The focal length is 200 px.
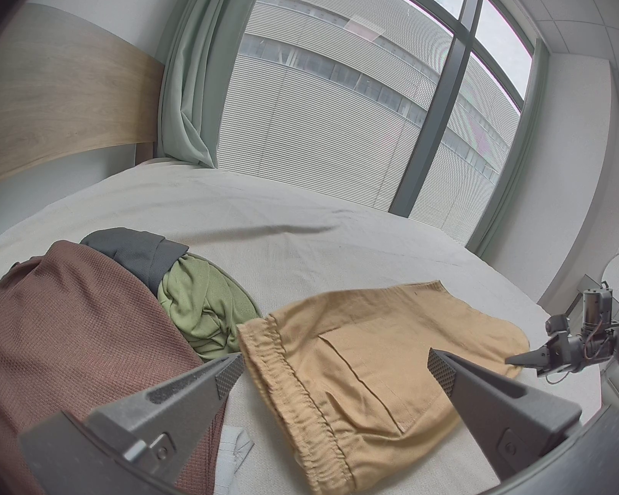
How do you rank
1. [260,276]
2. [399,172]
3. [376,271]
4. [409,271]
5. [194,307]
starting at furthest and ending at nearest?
[399,172] > [409,271] > [376,271] > [260,276] > [194,307]

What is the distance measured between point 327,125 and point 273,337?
118.0cm

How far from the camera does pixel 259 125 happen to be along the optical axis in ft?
3.139

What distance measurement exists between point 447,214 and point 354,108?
114.2cm

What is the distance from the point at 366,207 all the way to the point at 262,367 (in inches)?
45.51

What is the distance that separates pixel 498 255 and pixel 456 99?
4.741ft

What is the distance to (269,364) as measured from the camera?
0.138 meters

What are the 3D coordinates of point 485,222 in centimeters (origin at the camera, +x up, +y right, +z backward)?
(25.8, 165.2, -143.4)

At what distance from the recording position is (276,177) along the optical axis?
1117 mm

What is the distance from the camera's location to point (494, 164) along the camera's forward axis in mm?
1262

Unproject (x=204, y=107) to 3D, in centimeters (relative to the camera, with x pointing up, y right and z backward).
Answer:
(66.3, -51.2, -78.1)

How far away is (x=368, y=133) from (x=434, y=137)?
0.483m

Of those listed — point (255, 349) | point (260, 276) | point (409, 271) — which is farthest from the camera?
point (409, 271)

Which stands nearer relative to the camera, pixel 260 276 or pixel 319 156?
pixel 260 276

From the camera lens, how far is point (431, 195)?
133.0 cm

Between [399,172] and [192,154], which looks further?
[399,172]

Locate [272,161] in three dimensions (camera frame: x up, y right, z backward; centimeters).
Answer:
(48.4, -21.4, -106.7)

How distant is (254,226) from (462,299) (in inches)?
21.38

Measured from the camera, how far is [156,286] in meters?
0.177

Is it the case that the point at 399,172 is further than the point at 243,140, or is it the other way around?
the point at 399,172

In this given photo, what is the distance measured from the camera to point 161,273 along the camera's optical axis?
0.190 metres

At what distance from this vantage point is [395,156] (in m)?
1.231

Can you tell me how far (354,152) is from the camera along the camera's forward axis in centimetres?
115.3
